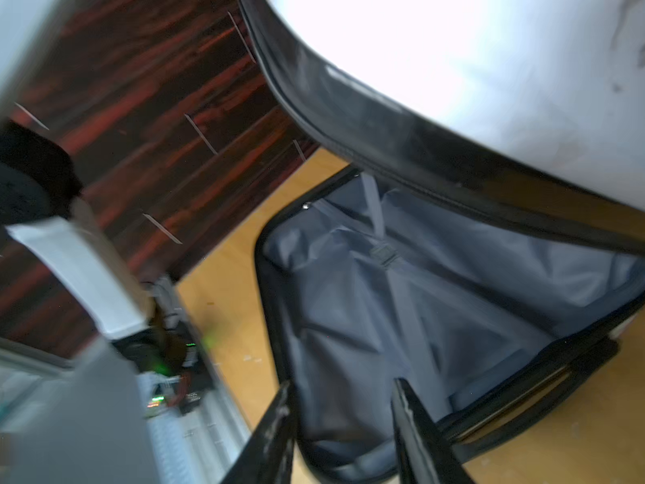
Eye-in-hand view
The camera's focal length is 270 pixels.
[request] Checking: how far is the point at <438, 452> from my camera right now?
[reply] Roughly 6.3cm from the viewpoint.
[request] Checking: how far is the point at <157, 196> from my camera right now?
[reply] Roughly 70.4cm from the viewpoint.
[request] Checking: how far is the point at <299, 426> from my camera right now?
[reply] Roughly 36.8cm from the viewpoint.
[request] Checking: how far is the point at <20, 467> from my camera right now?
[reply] Roughly 57.6cm from the viewpoint.
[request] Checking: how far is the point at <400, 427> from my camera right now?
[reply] Roughly 7.5cm from the viewpoint.
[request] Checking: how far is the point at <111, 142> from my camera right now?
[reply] Roughly 61.4cm from the viewpoint.
